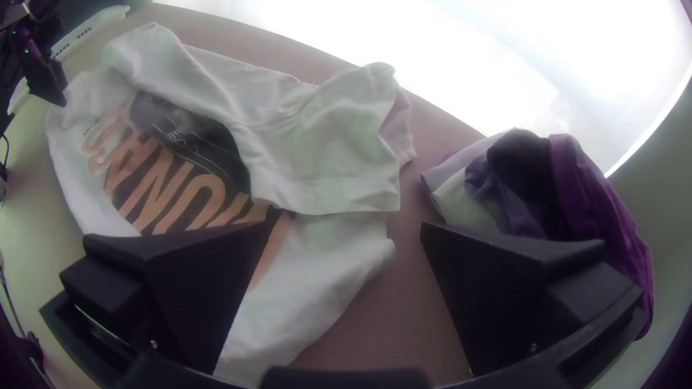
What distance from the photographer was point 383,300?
21.5 centimetres

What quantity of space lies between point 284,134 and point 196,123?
0.119 m

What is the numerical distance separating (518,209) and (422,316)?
0.142 metres

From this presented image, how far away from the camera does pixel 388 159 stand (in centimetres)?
26.7

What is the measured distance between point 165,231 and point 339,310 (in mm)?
187

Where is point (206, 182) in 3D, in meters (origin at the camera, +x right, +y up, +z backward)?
(-0.153, -0.019, -0.239)

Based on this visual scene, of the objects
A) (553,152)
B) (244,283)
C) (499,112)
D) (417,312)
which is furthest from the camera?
(499,112)

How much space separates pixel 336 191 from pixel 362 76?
0.483 feet

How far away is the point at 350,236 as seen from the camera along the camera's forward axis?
0.813 ft

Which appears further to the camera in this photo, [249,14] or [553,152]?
[249,14]

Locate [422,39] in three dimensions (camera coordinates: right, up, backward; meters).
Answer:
(0.165, 0.274, -0.471)

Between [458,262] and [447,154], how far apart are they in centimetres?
29.6

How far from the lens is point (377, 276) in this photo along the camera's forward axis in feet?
0.752

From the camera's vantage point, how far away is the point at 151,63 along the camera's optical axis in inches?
12.80

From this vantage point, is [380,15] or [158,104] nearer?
[158,104]

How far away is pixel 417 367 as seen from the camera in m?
0.177

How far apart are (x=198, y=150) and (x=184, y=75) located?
0.145 meters

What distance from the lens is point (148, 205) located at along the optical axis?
8.00 inches

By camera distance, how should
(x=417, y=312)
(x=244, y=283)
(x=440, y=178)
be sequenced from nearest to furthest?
(x=244, y=283), (x=417, y=312), (x=440, y=178)

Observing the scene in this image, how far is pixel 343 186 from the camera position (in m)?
0.248

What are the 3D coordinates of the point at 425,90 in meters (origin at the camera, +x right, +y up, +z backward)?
(0.160, 0.152, -0.471)

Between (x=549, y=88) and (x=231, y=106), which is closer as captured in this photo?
(x=231, y=106)

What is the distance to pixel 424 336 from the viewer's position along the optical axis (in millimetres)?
199
